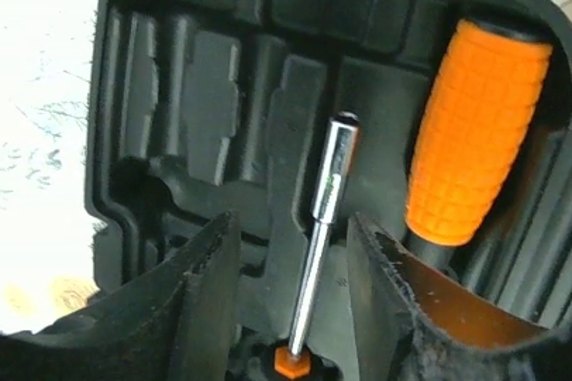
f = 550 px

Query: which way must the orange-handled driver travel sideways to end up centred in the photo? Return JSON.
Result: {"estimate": "left"}
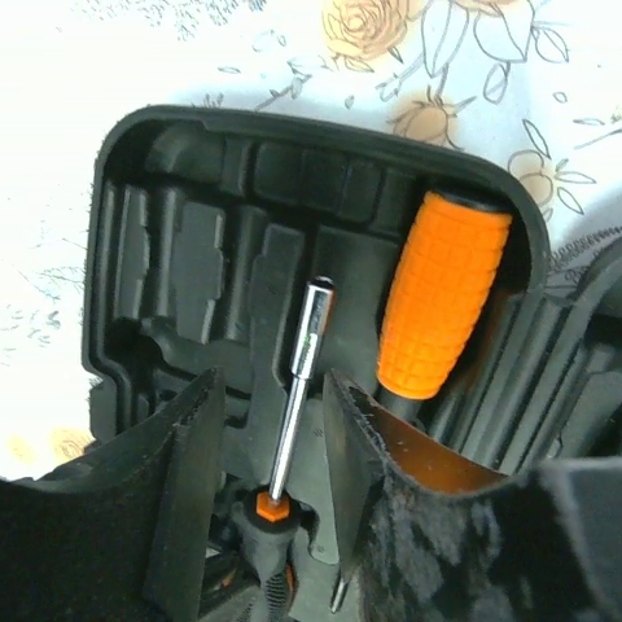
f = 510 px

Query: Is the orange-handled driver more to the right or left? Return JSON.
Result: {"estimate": "right"}
